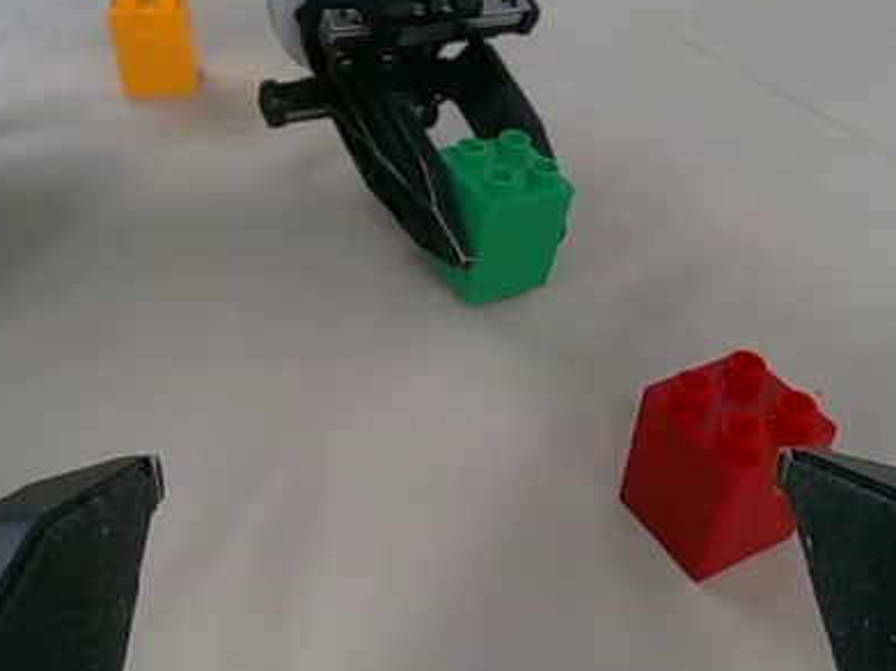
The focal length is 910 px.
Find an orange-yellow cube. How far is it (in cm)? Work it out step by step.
Location: (150, 21)
Edges: (114, 44), (191, 33)
Size in pixels = √((191 − 114)² + (44 − 33)²) = 78 px
Physical size ≈ 3.4 cm
Distance from the camera = focal length × physical size / size in pixels = 910 × 3.4 / 78 = 39.7 cm
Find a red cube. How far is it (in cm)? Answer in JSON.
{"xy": [713, 424], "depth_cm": 21.2}
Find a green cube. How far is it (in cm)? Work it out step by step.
Location: (516, 193)
Edges: (494, 301), (512, 130)
Size in pixels = √((512 − 494)² + (301 − 130)²) = 172 px
Physical size ≈ 5.6 cm
Distance from the camera = focal length × physical size / size in pixels = 910 × 5.6 / 172 = 29.6 cm
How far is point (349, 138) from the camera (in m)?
0.313
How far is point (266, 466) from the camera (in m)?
0.262
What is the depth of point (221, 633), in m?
0.221
